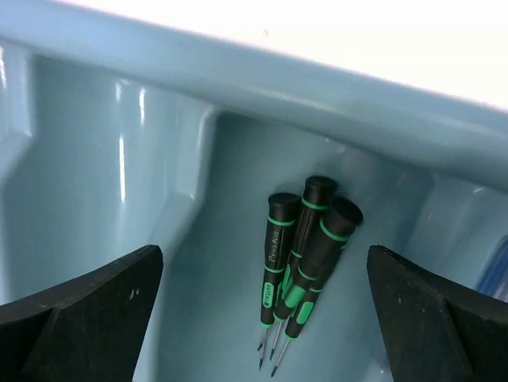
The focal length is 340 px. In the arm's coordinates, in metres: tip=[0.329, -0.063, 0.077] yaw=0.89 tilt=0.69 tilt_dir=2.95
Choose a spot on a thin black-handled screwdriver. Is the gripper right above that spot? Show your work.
Thin black-handled screwdriver: pixel (283, 204)
Spot straight below the gripper: (302, 218)
Error right in the image ≈ -0.010 m
Error up in the image ≈ 0.007 m
Image right, in the arm's axes = (cos(yaw), sin(yaw)) = (cos(0.89), sin(0.89)) = (0.629, 0.777)
Image up, in the arm's axes = (-sin(yaw), cos(yaw)) = (-0.777, 0.629)
Move = error right · image right + error up · image up = -0.010 · (0.629, 0.777) + 0.007 · (-0.777, 0.629) = (-0.012, -0.003) m
New position = tip + move = (0.329, -0.063) + (-0.012, -0.003) = (0.317, -0.066) m
Length of the move = √((-0.012)² + (-0.003)²) = 0.012 m
Lined up (within 0.02 m)? 0.012 < 0.02, so yes
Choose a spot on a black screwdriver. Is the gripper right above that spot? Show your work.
Black screwdriver: pixel (325, 246)
Spot straight below the gripper: (302, 218)
Error right in the image ≈ 0.015 m
Error up in the image ≈ -0.015 m
Image right, in the arm's axes = (cos(yaw), sin(yaw)) = (cos(0.89), sin(0.89)) = (0.629, 0.777)
Image up, in the arm's axes = (-sin(yaw), cos(yaw)) = (-0.777, 0.629)
Move = error right · image right + error up · image up = 0.015 · (0.629, 0.777) + (-0.015) · (-0.777, 0.629) = (0.021, 0.002) m
New position = tip + move = (0.329, -0.063) + (0.021, 0.002) = (0.350, -0.061) m
Length of the move = √(0.021² + 0.002²) = 0.021 m
Lined up (within 0.02 m)? 0.021 ≥ 0.02, so no
